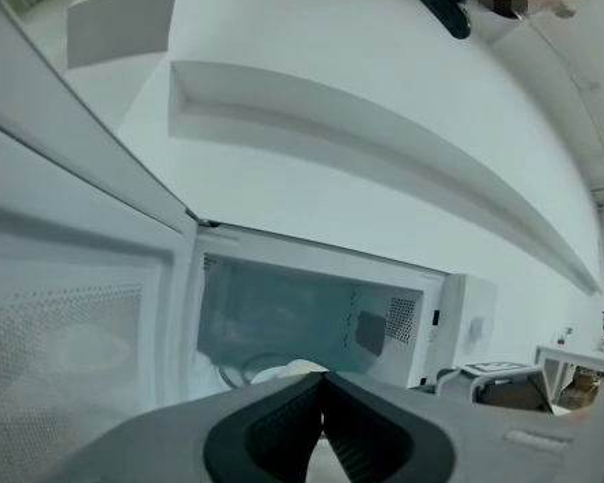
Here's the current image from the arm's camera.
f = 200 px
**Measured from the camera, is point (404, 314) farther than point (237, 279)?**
no

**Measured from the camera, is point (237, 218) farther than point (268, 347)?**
yes

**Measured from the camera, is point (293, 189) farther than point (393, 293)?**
yes

